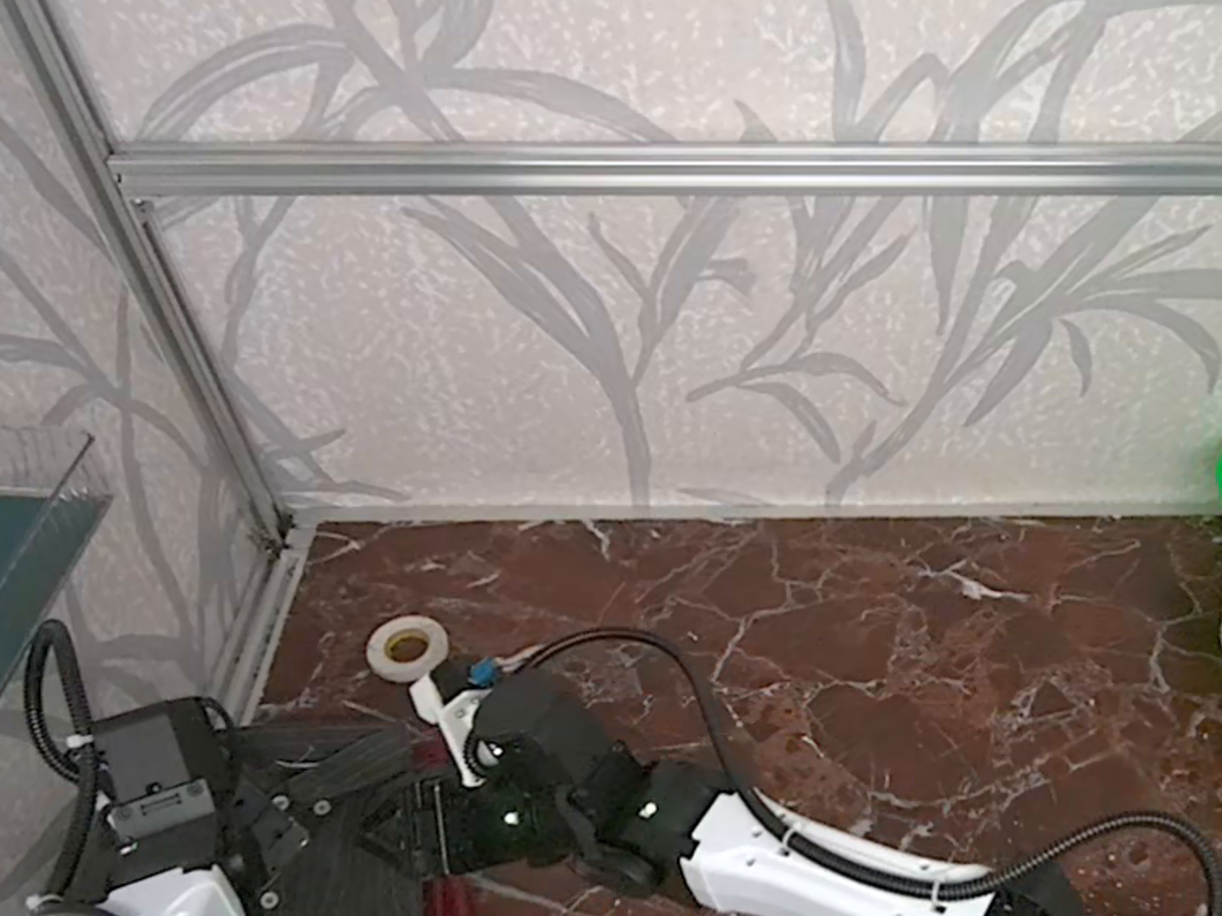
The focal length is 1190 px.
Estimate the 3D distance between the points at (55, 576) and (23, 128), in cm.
38.3
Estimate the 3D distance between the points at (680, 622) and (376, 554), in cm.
33.2
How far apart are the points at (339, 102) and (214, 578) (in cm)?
50.0
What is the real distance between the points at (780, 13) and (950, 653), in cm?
56.8
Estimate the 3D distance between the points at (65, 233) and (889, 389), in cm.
71.7
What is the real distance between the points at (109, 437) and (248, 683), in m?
0.26
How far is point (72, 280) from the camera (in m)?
0.96
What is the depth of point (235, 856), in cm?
62.2
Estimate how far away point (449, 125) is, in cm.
96.4
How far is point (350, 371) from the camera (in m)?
1.15
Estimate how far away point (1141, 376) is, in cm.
117.4
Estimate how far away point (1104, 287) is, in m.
1.09
